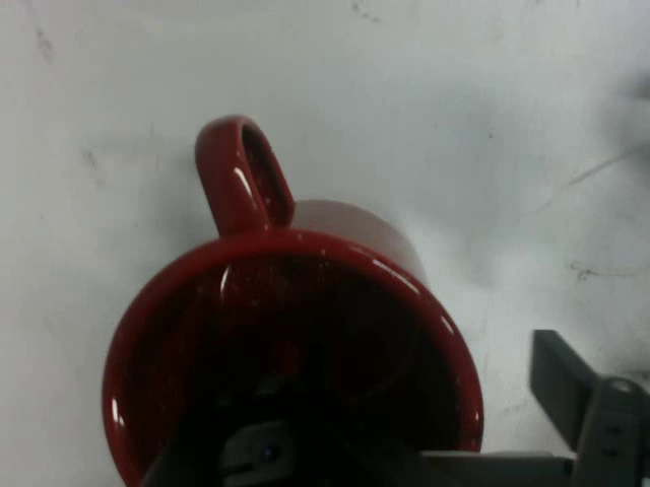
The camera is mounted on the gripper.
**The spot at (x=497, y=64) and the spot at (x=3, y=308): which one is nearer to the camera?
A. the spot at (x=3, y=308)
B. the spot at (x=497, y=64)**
B

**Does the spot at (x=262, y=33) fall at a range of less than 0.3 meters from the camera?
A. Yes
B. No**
A

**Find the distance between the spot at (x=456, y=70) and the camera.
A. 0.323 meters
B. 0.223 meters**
B

